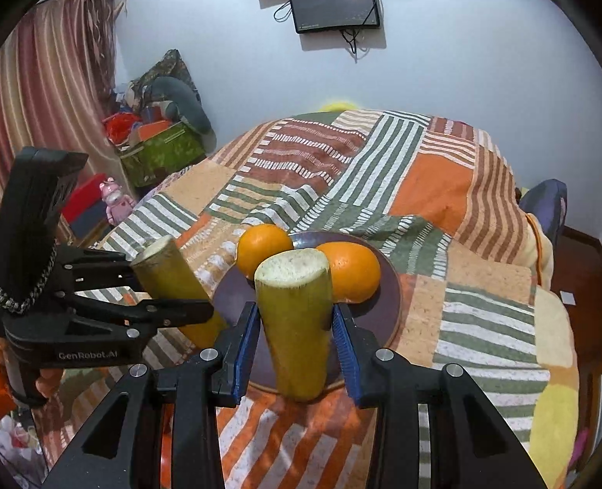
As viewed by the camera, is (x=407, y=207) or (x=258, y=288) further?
(x=407, y=207)

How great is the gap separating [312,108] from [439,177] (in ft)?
3.37

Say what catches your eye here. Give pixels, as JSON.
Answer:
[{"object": "wall-mounted screen", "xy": [335, 12]}, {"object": "striped curtain", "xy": [49, 93]}]

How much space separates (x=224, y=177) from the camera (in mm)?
443

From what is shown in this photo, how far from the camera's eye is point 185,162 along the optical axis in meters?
1.39

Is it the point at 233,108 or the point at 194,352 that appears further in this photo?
the point at 233,108

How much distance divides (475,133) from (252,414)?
642 mm

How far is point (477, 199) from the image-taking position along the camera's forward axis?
0.30 meters

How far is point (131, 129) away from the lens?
44.53 inches

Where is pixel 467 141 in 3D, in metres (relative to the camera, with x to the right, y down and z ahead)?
(0.351, -0.219, 0.381)

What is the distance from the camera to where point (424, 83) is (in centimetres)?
82.9

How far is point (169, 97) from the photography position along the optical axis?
1131mm

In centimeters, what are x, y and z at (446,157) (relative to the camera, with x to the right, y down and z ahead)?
(27.0, -16.3, 36.4)

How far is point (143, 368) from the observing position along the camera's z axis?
0.200ft

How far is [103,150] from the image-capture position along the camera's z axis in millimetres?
1128

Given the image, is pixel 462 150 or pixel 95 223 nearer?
pixel 462 150

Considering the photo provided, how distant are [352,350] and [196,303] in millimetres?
110

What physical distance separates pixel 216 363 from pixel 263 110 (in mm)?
1433
